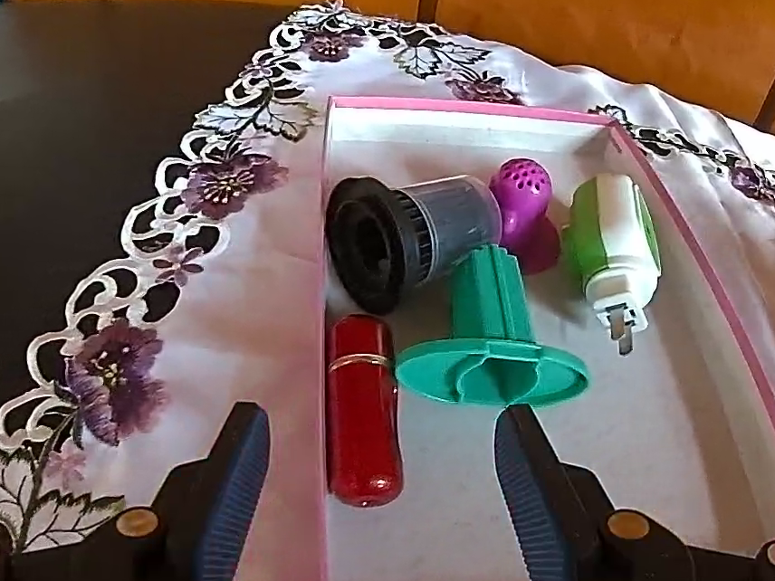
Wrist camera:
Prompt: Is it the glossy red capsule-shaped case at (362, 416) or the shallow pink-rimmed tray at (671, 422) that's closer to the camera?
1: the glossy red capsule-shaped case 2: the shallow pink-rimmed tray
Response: 1

